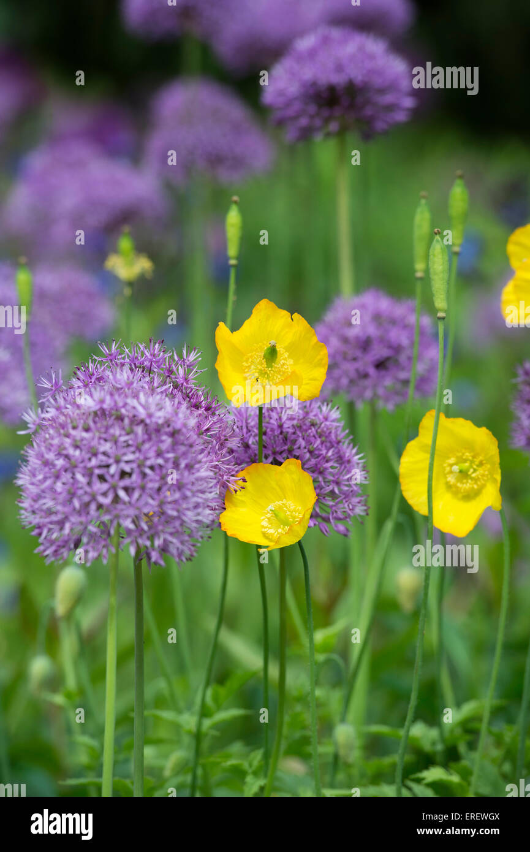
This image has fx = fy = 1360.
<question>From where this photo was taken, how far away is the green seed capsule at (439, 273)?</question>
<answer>From where the picture was taken, the green seed capsule at (439, 273) is about 0.570 m away.</answer>
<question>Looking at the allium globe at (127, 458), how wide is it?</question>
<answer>Side to side, the width of the allium globe at (127, 458) is about 0.101 m.</answer>
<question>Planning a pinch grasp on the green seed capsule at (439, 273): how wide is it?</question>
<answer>The true width of the green seed capsule at (439, 273) is 0.008 m.</answer>
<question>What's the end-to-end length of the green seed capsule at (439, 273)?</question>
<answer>Judging from the image, the green seed capsule at (439, 273) is about 0.038 m long.</answer>
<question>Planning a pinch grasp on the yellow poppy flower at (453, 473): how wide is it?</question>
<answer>The yellow poppy flower at (453, 473) measures 0.046 m across.</answer>
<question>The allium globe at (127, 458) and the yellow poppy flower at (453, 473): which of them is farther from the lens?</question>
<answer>Comparing how far the allium globe at (127, 458) and the yellow poppy flower at (453, 473) are from the camera, the farther is the yellow poppy flower.</answer>
